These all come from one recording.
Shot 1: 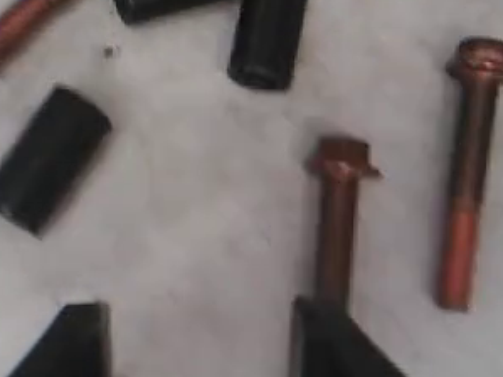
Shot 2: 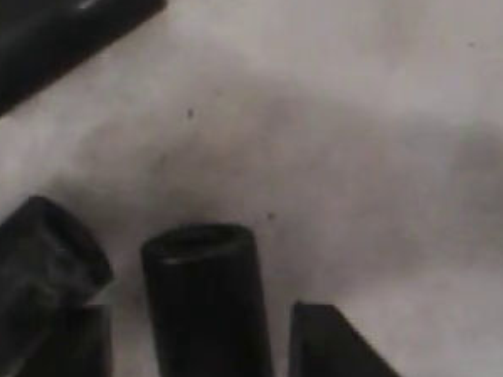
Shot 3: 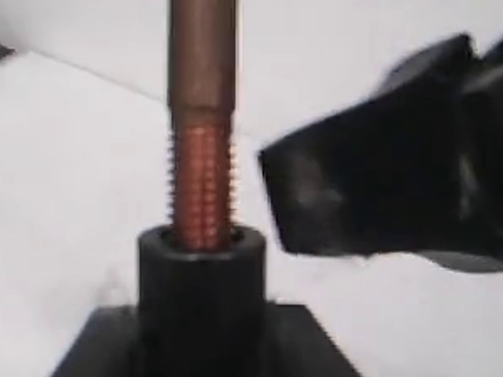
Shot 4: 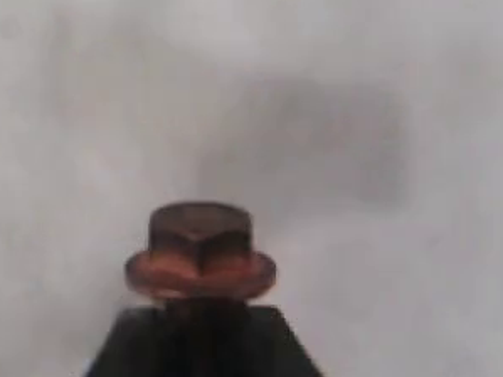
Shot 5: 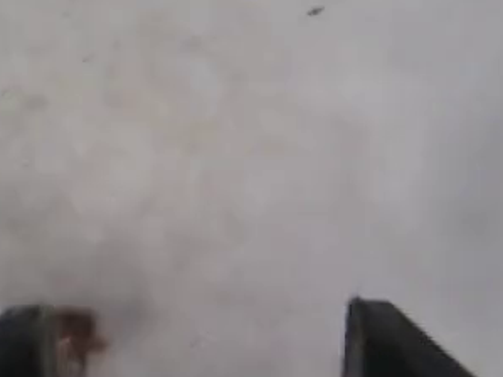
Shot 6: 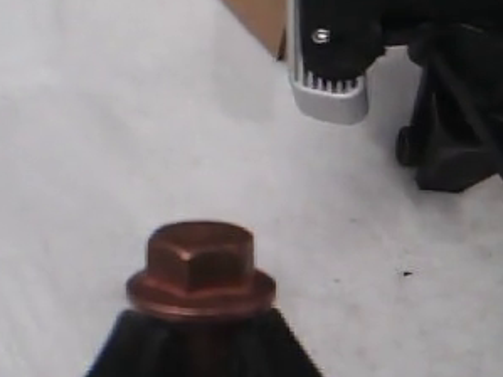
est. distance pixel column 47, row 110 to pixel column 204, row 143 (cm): 7
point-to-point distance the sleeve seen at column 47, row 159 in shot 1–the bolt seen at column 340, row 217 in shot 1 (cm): 8
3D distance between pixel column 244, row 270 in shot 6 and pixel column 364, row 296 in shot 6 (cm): 24
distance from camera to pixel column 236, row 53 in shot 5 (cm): 23
